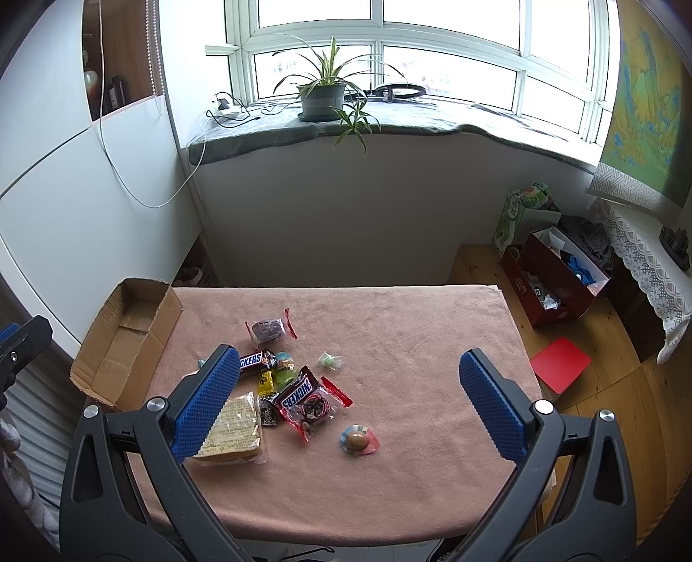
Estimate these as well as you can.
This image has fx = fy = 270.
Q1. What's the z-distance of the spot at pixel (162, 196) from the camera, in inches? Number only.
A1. 24.0

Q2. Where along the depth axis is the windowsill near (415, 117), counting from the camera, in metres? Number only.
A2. 0.745

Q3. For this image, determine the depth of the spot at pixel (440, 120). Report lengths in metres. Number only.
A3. 0.733

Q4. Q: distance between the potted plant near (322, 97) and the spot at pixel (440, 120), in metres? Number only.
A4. 0.386

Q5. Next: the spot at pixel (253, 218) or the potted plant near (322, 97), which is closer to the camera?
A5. potted plant near (322, 97)

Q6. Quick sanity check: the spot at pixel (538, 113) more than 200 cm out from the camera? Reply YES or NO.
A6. NO

